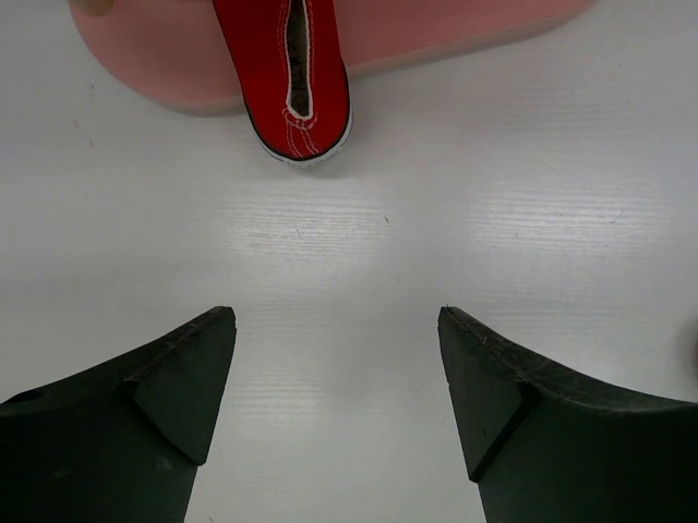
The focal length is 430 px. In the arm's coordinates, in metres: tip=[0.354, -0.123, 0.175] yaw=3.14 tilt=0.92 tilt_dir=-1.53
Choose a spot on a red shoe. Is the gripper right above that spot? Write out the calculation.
Red shoe: at (281, 40)
Going straight down, the gripper lands at: (357, 295)
Gap right in the picture ≈ -0.035 m
Gap up in the picture ≈ 0.140 m
Picture right, in the arm's axes = (cos(yaw), sin(yaw)) = (cos(3.14), sin(3.14)) = (-1.000, 0.002)
Picture up, in the arm's axes = (-sin(yaw), cos(yaw)) = (-0.002, -1.000)
Move = gap right · picture right + gap up · picture up = -0.035 · (-1.000, 0.002) + 0.140 · (-0.002, -1.000) = (0.035, -0.140) m
New position = tip + move = (0.354, -0.123) + (0.035, -0.140) = (0.389, -0.263) m
Distance to move = √(0.035² + (-0.140)²) = 0.144 m
Lined up (within 0.02 m)? 0.144 ≥ 0.02, so no
